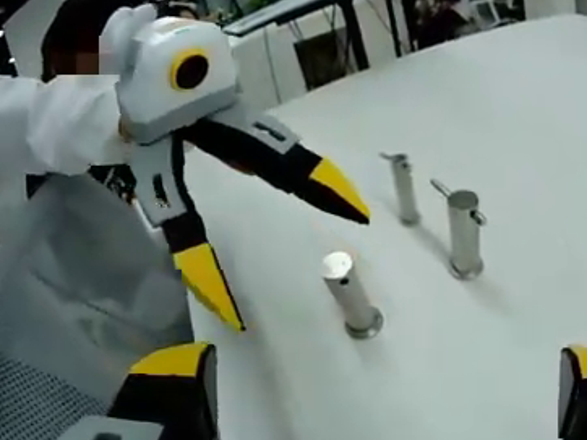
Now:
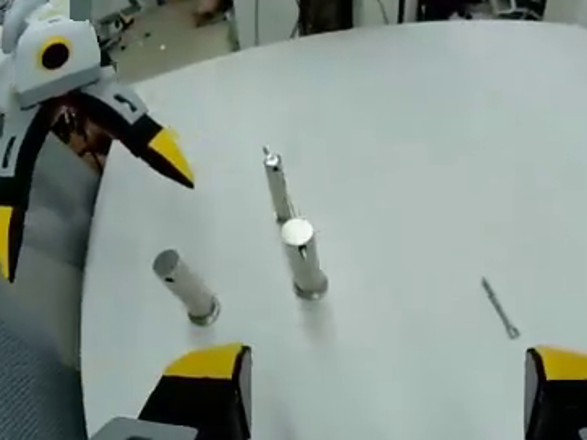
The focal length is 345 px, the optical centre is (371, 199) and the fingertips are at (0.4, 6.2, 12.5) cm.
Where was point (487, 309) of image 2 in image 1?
out of view
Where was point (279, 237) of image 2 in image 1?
[418, 235]
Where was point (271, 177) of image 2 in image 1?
[399, 177]
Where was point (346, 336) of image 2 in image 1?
[518, 299]
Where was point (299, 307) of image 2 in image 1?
[463, 289]
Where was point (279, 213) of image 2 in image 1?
[406, 217]
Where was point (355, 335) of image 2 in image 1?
[525, 295]
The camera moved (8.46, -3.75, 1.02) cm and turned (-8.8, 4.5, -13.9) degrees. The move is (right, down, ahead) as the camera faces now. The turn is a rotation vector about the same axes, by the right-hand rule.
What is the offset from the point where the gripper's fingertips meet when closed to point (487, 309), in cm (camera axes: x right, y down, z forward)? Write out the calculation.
Same point in image 1: out of view, so can't triangulate
Estimated depth ≈ 23.0 cm
Right of the camera ≈ 8.3 cm
Down from the camera ≈ 7.9 cm
From the fingertips = (right, down, depth) - fingertips = (8.3, 7.9, 23.0) - (0.4, 6.2, 12.5) = (7.9, 1.7, 10.5) cm
Between the fingers? no
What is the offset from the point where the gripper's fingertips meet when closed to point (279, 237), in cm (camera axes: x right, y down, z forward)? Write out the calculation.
Same point in image 1: (418, 235)
Lens distortion: small
With the camera's turn undone = (418, 235) rotated by (8.8, -4.5, 13.9) degrees = (387, 189)
Disparity in x = 387 - 279 = 108 px
Pixels from centre = 387 - 371 = 16 px
Depth = (focal length · move right - pixels from centre · move ahead) / disparity = (345 · 8.46 - 16 · 1.02) / 108 = (2918.7 - 16.32) / 108 = 2902.38 / 108 = 26.9 cm
Right of the camera ≈ -7.3 cm
Down from the camera ≈ 3.1 cm
From the fingertips = (right, down, depth) - fingertips = (-7.3, 3.1, 26.9) - (0.4, 6.2, 12.5) = (-7.7, -3.1, 14.4) cm
Between the fingers? no
